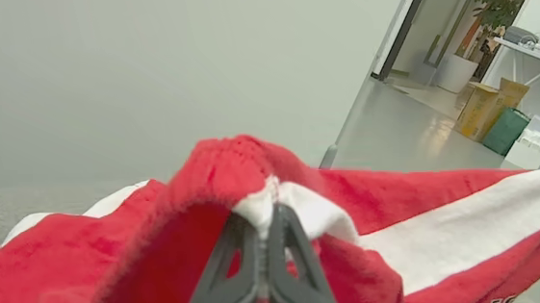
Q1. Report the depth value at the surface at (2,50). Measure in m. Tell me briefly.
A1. The distance between the lens and the surface at (2,50) is 0.590 metres.

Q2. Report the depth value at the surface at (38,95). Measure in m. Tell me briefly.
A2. The distance between the lens and the surface at (38,95) is 0.653 metres.

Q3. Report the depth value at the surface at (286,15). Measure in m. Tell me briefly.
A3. The distance between the lens and the surface at (286,15) is 0.932 metres.

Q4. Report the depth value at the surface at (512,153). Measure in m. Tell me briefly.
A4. The distance between the lens and the surface at (512,153) is 3.116 metres.

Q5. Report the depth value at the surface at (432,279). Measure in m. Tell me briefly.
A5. The distance between the lens and the surface at (432,279) is 0.223 metres.

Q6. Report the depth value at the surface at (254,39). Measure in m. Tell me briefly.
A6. The distance between the lens and the surface at (254,39) is 0.905 metres.

